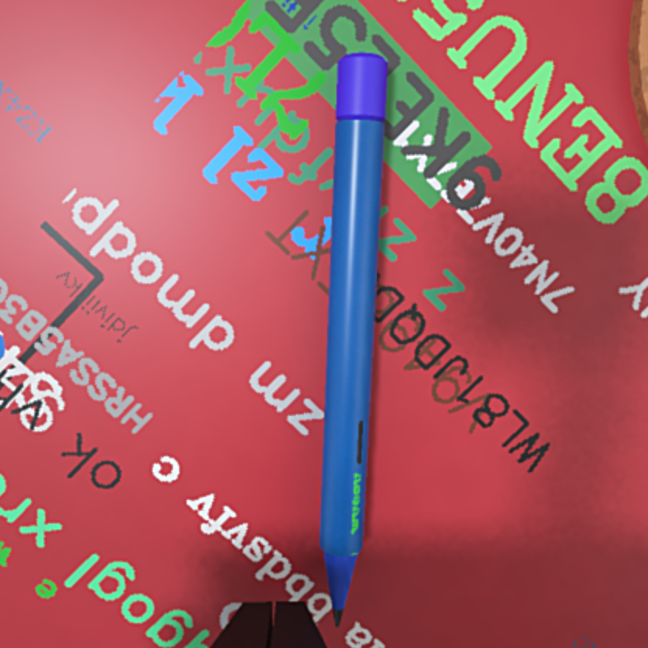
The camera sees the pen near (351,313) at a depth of 121 millimeters.
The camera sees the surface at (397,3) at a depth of 119 millimeters.
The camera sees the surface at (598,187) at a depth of 128 millimeters.
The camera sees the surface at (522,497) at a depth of 142 millimeters.
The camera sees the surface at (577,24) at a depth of 121 millimeters.
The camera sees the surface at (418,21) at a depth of 120 millimeters.
